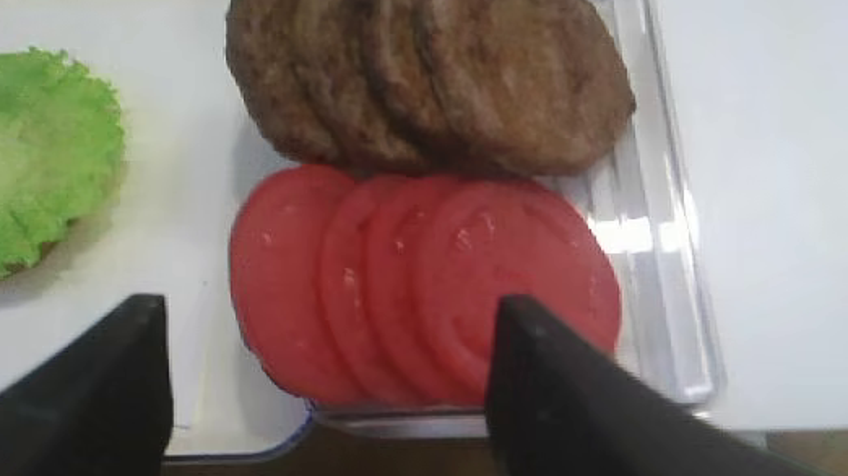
In this image, is the tomato at (426, 289) less than 70 mm from the tips of the fingers?
=> Nope.
